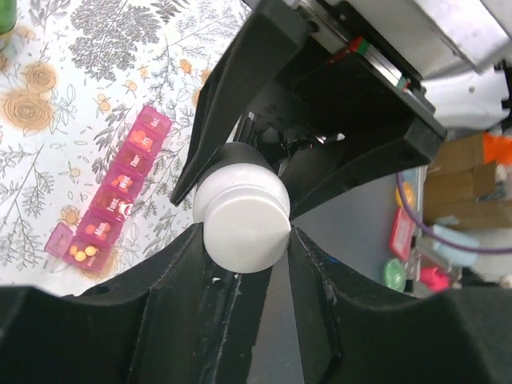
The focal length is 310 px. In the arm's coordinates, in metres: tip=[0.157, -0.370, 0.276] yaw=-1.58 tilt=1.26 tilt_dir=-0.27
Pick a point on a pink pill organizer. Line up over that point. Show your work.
Pink pill organizer: at (86, 248)
Where the gripper would land: (246, 232)
Gap right in the image: about -0.024 m
Gap up in the image: about 0.013 m (measured in the arm's xy plane; from this camera angle, the point appears below the landing spot)
Image right, in the arm's axes = (cos(yaw), sin(yaw)) = (cos(-1.58), sin(-1.58)) = (-0.009, -1.000)
Image up, in the arm's axes = (-sin(yaw), cos(yaw)) = (1.000, -0.009)
Move = gap right * image right + gap up * image up = -0.024 * (-0.009, -1.000) + 0.013 * (1.000, -0.009) = (0.013, 0.024) m
Goal = tip + move = (0.157, -0.370) + (0.013, 0.024) = (0.170, -0.346) m
Distance to move = sqrt(0.013^2 + 0.024^2) = 0.027 m
Lined up already (within 0.02 m)? 0.027 >= 0.02, so no
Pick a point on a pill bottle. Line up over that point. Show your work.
Pill bottle: at (242, 199)
Where the gripper would land: (246, 232)
Gap right in the image: about -0.015 m
Gap up in the image: about 0.010 m
Image right, in the arm's axes = (cos(yaw), sin(yaw)) = (cos(-1.58), sin(-1.58)) = (-0.009, -1.000)
Image up, in the arm's axes = (-sin(yaw), cos(yaw)) = (1.000, -0.009)
Move = gap right * image right + gap up * image up = -0.015 * (-0.009, -1.000) + 0.010 * (1.000, -0.009) = (0.010, 0.015) m
Goal = tip + move = (0.157, -0.370) + (0.010, 0.015) = (0.167, -0.355) m
Distance to move = sqrt(0.010^2 + 0.015^2) = 0.018 m
Lined up already (within 0.02 m)? 0.018 < 0.02, so yes
